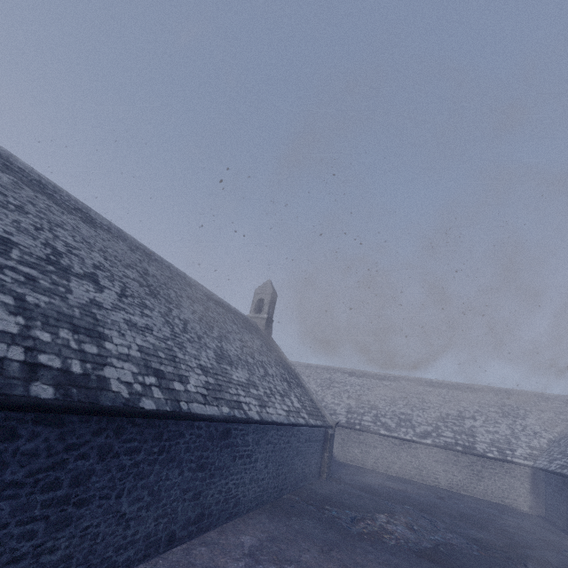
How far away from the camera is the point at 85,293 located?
6906 mm

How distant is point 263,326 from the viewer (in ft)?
73.4

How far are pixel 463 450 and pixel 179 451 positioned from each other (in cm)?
2444

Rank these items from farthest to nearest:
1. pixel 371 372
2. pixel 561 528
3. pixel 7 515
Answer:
pixel 371 372
pixel 561 528
pixel 7 515

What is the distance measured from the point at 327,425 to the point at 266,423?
890 cm

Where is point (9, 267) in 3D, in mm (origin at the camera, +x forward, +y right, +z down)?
(5508, -5327, -318)

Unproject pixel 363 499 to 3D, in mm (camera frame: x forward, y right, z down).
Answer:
(14211, 3975, 10769)

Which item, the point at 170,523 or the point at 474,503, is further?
the point at 474,503

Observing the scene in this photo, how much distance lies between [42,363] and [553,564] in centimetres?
1754

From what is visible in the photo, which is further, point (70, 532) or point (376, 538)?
point (376, 538)

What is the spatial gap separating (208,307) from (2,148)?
30.8 feet

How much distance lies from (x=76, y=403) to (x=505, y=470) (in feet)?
93.0

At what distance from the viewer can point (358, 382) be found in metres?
32.0

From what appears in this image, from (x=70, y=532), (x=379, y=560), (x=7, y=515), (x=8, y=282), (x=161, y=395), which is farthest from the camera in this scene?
(x=379, y=560)

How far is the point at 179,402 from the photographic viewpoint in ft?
22.4

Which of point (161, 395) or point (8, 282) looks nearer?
point (8, 282)

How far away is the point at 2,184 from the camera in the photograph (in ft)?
25.2

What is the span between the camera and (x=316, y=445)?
1630 cm

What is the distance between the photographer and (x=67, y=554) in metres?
4.60

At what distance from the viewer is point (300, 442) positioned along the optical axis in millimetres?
14000

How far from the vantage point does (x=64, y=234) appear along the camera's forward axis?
8.30 meters

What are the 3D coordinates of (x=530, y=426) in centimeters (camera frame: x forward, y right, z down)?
(2361, 2047, 1184)

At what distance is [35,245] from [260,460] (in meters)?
9.62
